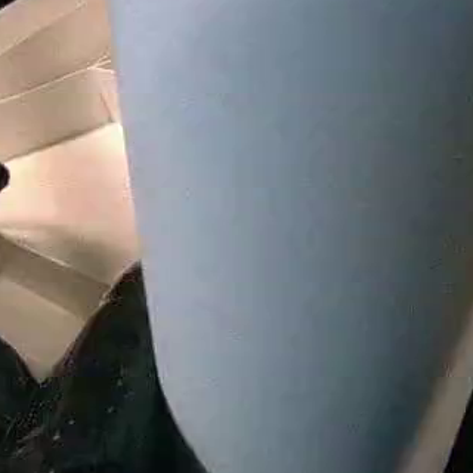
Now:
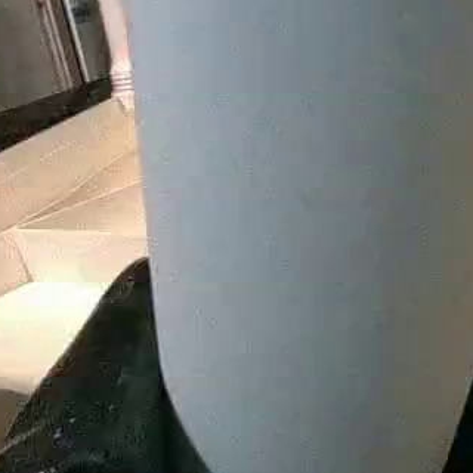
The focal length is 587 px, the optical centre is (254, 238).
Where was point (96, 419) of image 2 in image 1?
on the gripper
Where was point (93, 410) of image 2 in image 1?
on the gripper
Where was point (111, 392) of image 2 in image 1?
on the gripper
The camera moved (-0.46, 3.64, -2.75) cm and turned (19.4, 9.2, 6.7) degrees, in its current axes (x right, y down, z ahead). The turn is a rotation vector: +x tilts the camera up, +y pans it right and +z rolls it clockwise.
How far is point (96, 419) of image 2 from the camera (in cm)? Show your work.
Match in image 1: it moves with the camera, so can't triangulate
Depth by eye ≈ 6.3 cm
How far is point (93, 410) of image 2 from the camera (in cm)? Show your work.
Match in image 1: it moves with the camera, so can't triangulate
Depth by eye ≈ 6.4 cm
